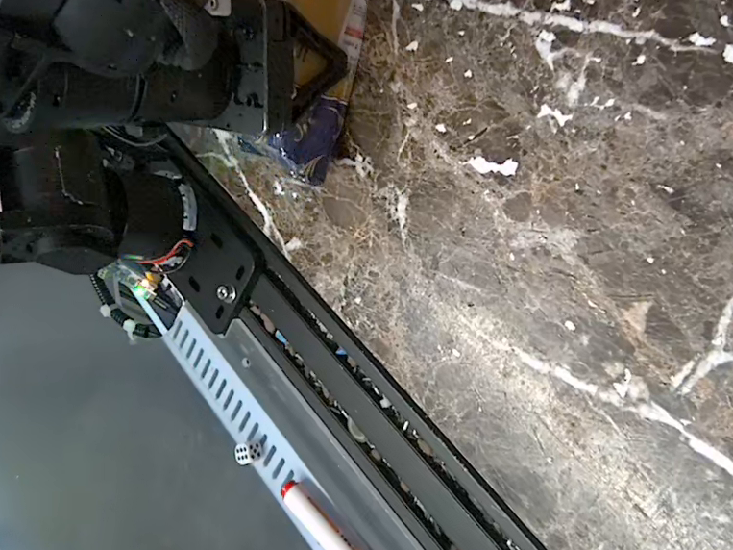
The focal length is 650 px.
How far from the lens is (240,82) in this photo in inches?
13.33

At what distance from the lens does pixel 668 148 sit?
0.314m

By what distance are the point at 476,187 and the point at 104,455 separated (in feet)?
1.356

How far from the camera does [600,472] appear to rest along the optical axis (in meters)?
0.336

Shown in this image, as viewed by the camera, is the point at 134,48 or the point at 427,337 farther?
the point at 427,337

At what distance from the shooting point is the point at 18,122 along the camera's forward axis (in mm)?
265

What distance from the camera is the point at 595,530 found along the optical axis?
13.28 inches

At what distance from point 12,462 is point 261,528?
0.357m

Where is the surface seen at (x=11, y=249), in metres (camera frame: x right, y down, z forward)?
(-0.217, -0.015, 0.408)

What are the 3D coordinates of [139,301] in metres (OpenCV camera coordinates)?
(-0.191, 0.020, 0.558)

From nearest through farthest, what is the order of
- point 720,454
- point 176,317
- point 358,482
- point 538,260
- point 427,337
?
point 720,454 < point 538,260 < point 427,337 < point 358,482 < point 176,317

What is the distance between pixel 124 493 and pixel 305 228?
28.8cm

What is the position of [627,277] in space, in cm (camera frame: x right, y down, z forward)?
(13.5, 0.1, 32.7)

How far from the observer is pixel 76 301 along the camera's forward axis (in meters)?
0.622

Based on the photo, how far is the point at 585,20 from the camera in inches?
13.32

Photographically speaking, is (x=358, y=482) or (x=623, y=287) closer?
(x=623, y=287)

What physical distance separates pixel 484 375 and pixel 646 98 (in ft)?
0.543

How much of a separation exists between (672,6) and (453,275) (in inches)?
6.95

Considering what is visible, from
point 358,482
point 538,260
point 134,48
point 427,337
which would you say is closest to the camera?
point 134,48

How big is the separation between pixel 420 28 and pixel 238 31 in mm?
125

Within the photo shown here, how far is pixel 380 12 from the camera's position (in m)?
0.418

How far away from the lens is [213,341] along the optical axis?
0.509 m
